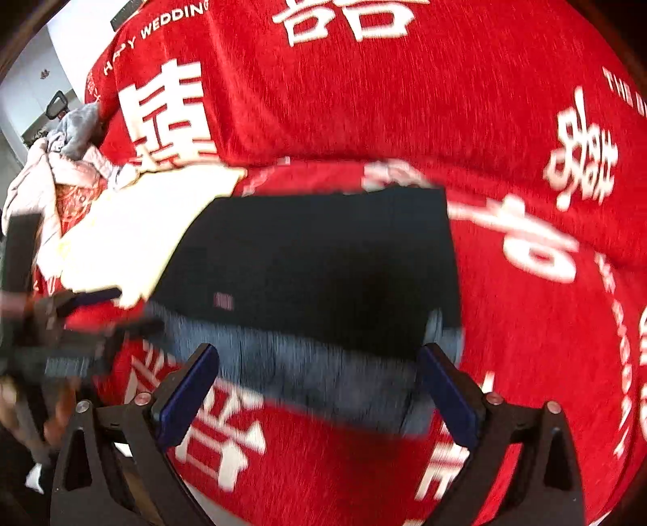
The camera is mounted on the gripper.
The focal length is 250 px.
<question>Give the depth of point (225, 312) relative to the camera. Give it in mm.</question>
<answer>174</answer>
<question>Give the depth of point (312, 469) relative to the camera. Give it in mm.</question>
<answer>150</answer>
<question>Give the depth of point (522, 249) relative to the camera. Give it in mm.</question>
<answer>224</answer>
